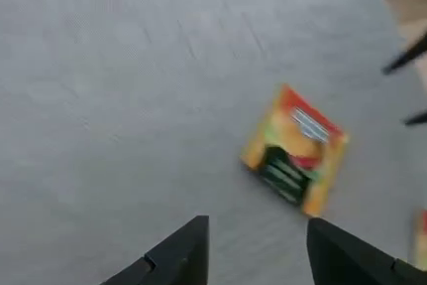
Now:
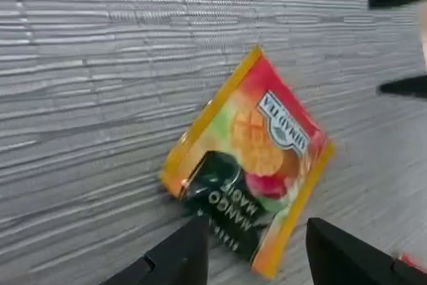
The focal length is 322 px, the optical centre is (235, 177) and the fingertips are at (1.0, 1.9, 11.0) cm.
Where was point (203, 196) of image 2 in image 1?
[267, 170]
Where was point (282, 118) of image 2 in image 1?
[309, 123]
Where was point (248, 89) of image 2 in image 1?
[283, 108]
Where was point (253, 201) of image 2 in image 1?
[295, 171]
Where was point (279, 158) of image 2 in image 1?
[309, 149]
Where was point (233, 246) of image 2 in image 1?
[290, 199]
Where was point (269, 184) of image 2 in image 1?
[304, 162]
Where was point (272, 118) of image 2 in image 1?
[302, 123]
